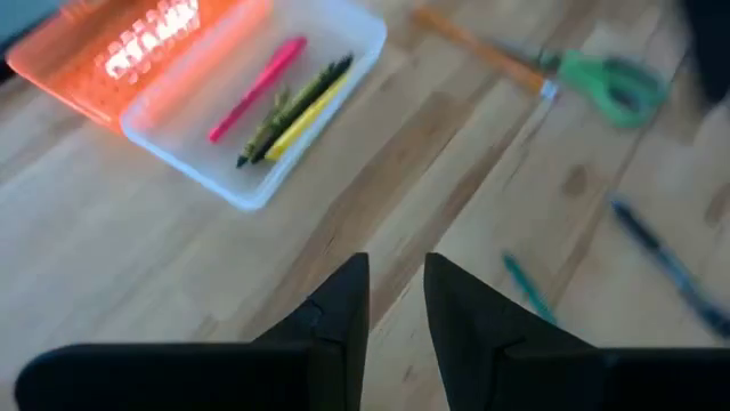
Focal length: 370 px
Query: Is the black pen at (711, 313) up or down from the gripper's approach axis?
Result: Down
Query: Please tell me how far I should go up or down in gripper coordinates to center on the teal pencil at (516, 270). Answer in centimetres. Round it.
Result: 9 cm down
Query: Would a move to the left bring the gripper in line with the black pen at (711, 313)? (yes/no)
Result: No
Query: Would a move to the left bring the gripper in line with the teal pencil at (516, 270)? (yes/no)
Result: No
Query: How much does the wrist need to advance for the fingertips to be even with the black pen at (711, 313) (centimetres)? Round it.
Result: 14 cm
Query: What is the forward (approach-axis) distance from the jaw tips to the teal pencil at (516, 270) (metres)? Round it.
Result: 0.16 m
